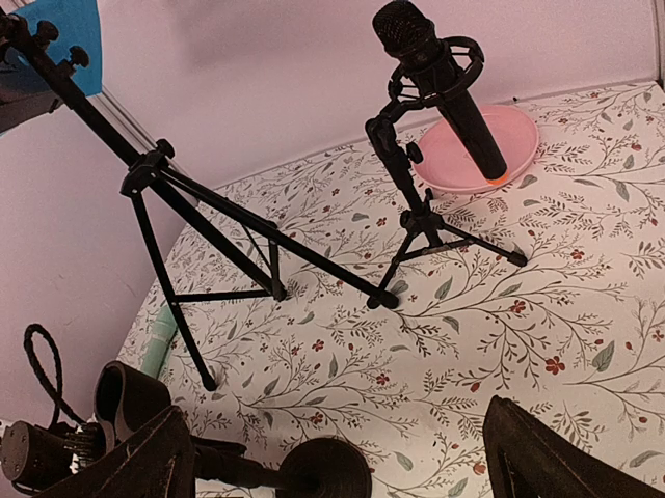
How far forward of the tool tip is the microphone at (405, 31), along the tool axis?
Roughly 23.6 centimeters.

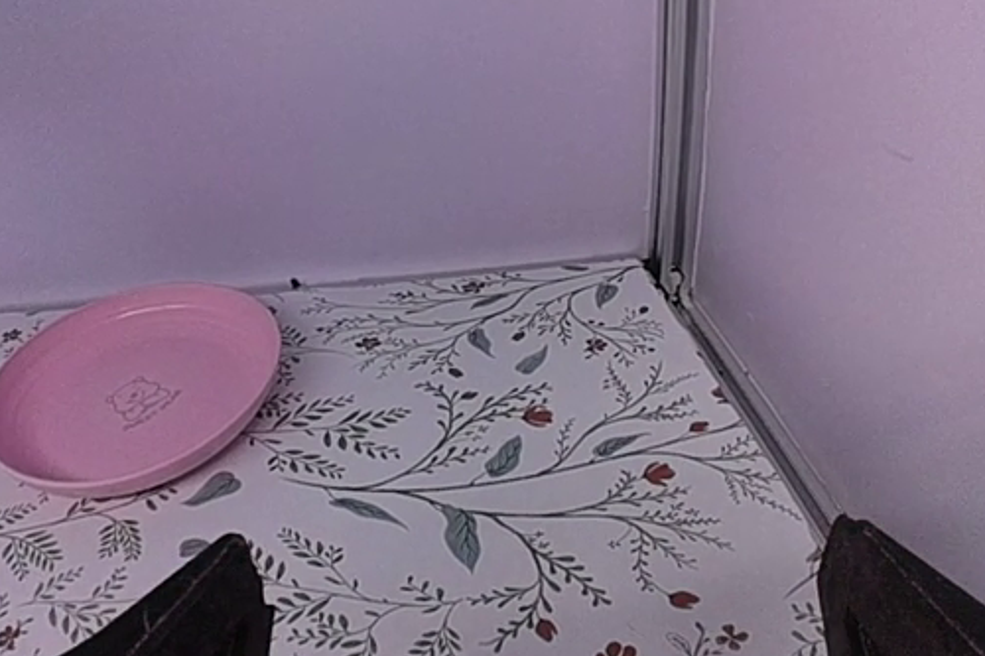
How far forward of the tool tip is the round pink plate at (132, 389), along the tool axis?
Roughly 21.7 centimeters.

